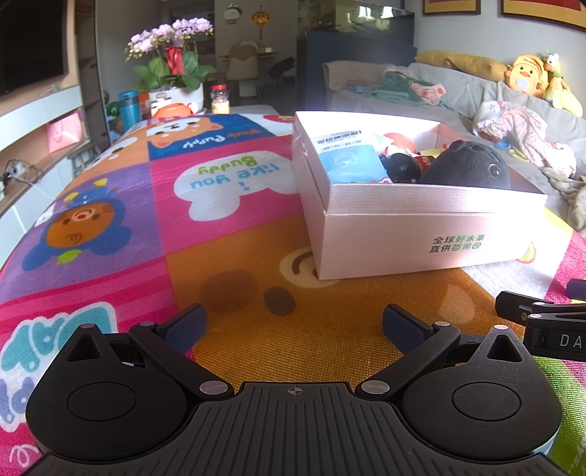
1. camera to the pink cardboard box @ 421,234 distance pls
0.161 m
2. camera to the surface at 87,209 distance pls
0.243 m
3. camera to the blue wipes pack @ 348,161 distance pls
0.215 m
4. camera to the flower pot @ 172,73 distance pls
0.937 m
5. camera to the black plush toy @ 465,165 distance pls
0.158 m
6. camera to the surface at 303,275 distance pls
0.183 m
